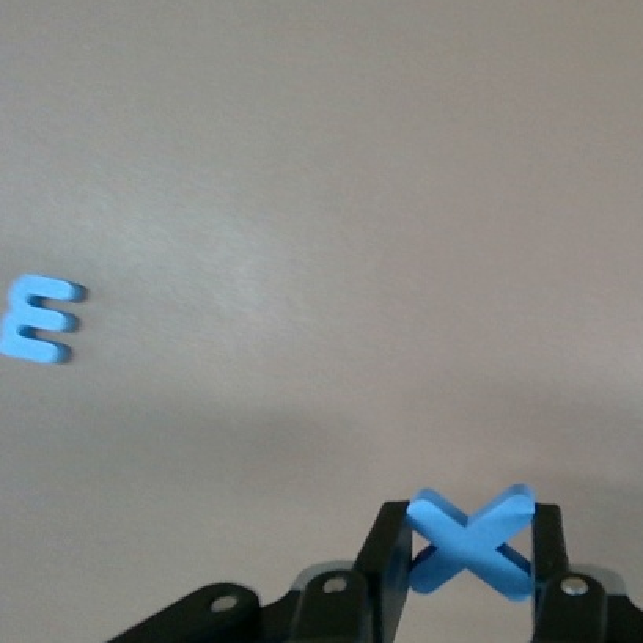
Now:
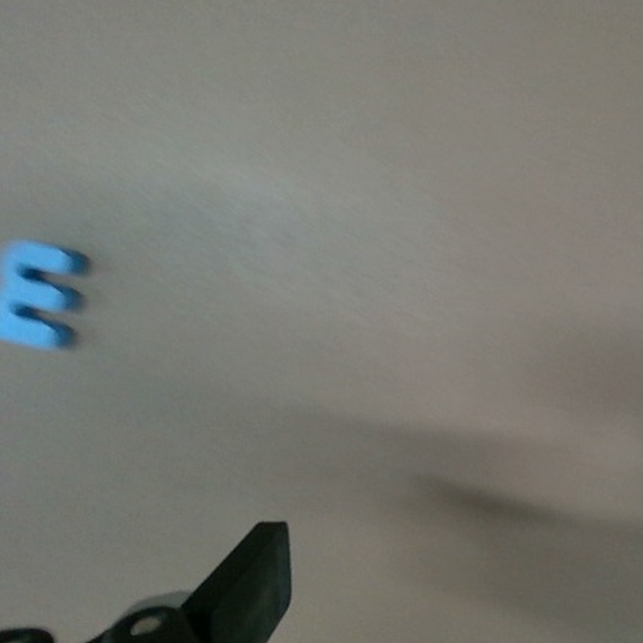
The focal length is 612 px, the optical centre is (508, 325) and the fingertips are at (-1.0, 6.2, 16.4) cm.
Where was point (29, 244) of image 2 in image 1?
[36, 276]
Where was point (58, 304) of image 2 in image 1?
[59, 326]
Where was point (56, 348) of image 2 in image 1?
[55, 362]
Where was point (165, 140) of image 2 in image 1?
[160, 196]
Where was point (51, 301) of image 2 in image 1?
[52, 323]
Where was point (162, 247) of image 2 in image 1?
[154, 281]
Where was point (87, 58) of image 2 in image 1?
[94, 129]
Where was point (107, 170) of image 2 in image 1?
[108, 218]
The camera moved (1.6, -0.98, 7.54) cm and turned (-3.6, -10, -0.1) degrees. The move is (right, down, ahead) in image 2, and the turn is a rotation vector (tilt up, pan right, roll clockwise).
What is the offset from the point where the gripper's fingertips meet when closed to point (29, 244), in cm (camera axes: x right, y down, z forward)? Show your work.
Match in image 1: (36, 276)
Lens distortion: small
With the camera's turn undone = (36, 276) rotated by (3.6, 10, 0.1) degrees = (185, 244)
Parallax in x = 185 − 29 = 156 px
Pixels from centre = 185 − 508 = -323 px
Depth = (focal length × move right − pixels from centre × move ahead) ÷ parallax = (612 × 1.6 − (-323) × 7.54) ÷ 156 = (979.2 − (-2435.42)) ÷ 156 = 3414.62 ÷ 156 = 21.9 cm
Right of the camera ≈ -17.4 cm
Down from the camera ≈ -3.0 cm
Offset = (right, down, depth) − fingertips = (-17.4, -3.0, 21.9) − (-1.0, 6.2, 16.4) = (-16.4, -9.2, 5.5) cm
Between the fingers? no
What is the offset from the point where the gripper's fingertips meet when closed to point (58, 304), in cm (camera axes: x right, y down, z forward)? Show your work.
Match in image 1: (59, 326)
Lens distortion: small
With the camera's turn undone = (59, 326) rotated by (3.6, 10, 0.1) degrees = (205, 289)
Parallax in x = 205 − 58 = 147 px
Pixels from centre = 205 − 508 = -303 px
Depth = (focal length × move right − pixels from centre × move ahead) ÷ parallax = (612 × 1.6 − (-303) × 7.54) ÷ 147 = (979.2 − (-2284.62)) ÷ 147 = 3263.82 ÷ 147 = 22.2 cm
Right of the camera ≈ -16.5 cm
Down from the camera ≈ -0.8 cm
Offset = (right, down, depth) − fingertips = (-16.5, -0.8, 22.2) − (-1.0, 6.2, 16.4) = (-15.5, -7.0, 5.8) cm
Between the fingers? no
